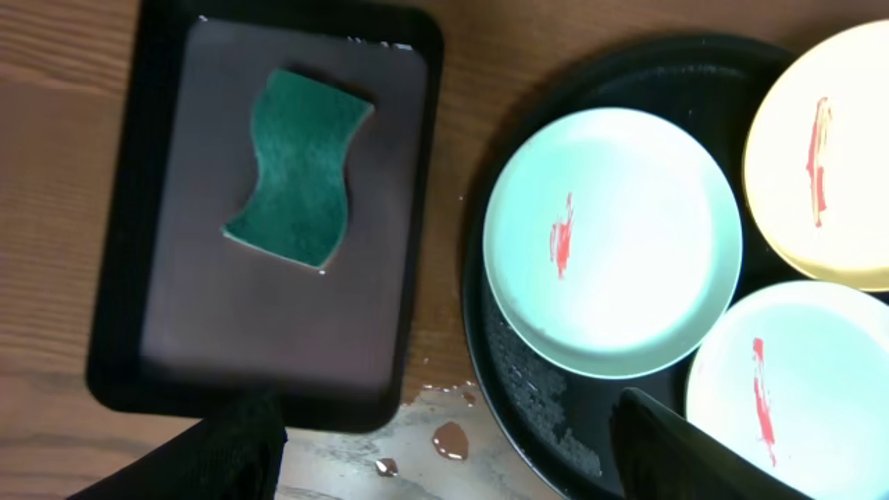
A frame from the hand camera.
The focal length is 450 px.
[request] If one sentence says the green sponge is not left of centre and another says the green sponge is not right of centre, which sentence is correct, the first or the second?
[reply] The second
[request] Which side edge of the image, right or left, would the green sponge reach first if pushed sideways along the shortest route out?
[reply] Left
